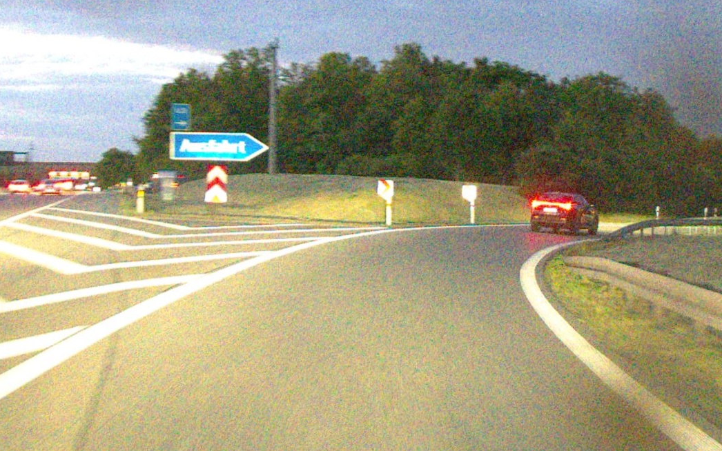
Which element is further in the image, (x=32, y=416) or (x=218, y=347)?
(x=218, y=347)

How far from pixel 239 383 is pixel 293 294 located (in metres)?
6.20

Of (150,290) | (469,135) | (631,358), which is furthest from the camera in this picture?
(469,135)

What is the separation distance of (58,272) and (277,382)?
28.5ft

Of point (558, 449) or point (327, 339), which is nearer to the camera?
point (558, 449)

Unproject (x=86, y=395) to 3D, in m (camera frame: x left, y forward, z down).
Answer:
(1.86, 7.56, 1.10)

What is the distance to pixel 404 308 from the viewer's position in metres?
13.7

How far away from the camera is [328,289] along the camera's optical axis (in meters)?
15.5

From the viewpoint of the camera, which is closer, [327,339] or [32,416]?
[32,416]

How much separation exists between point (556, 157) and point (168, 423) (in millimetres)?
64012

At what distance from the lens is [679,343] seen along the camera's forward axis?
458 inches

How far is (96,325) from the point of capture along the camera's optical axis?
427 inches

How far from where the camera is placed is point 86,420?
22.3ft

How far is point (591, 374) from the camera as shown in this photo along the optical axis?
31.1 ft

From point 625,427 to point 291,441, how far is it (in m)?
2.29

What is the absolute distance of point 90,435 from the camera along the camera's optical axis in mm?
6431

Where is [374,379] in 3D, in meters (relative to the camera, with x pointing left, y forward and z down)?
(-0.10, 8.66, 1.13)

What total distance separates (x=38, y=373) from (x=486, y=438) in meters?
3.57

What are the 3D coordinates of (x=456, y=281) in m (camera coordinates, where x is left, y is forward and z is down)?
(-1.54, 18.15, 0.87)

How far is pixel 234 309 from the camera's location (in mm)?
12616

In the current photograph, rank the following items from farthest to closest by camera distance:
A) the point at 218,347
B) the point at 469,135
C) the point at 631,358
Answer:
the point at 469,135 > the point at 631,358 > the point at 218,347

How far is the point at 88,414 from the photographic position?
702 cm

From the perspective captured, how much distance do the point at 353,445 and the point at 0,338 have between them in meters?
4.73
